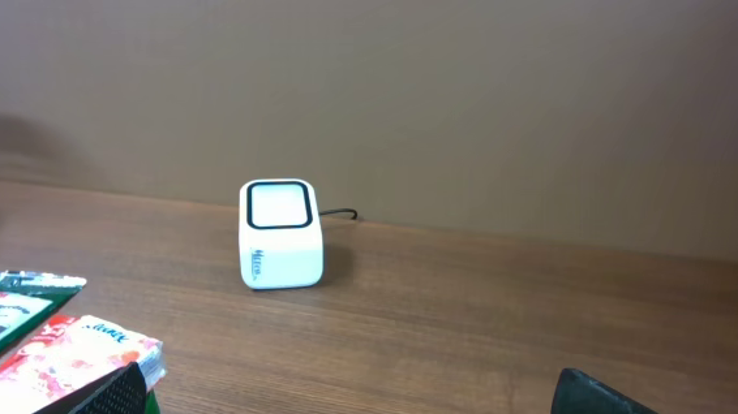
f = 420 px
Operator: Distance, please: fingertips to the carton near (54, 371).
Robot: 17.4 cm from the fingertips.
Operator: Please estimate how far the scanner near (283, 234) lies ahead of the gripper tips along its pointing axis.
Robot: Something like 34.0 cm.
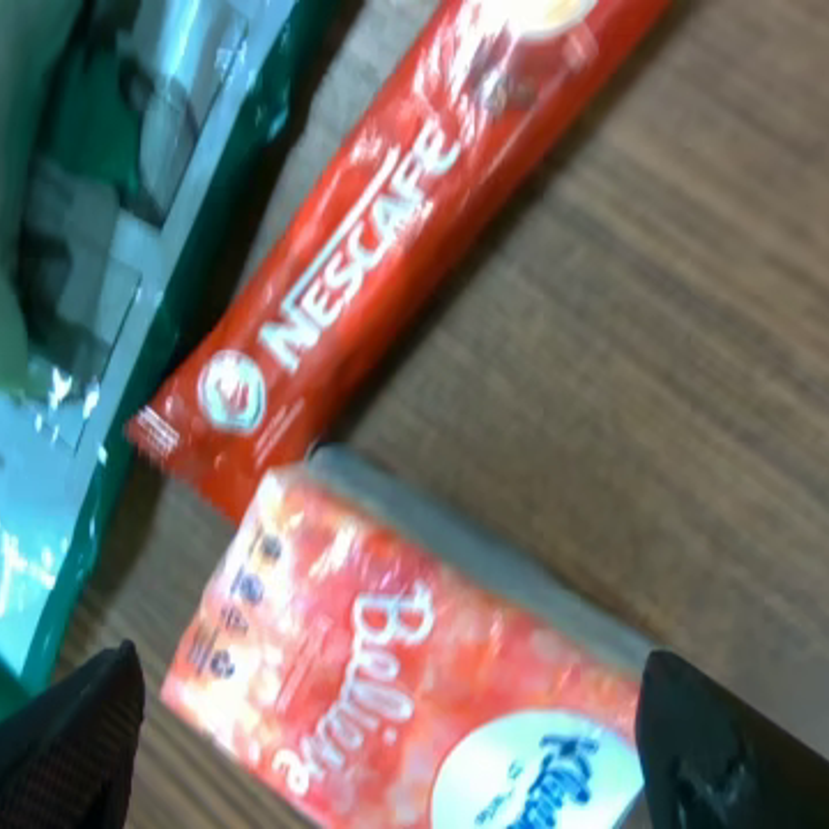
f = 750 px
Operator: Distance, please: fingertips to the red nescafe stick near (397, 231).
Robot: 7.1 cm from the fingertips.
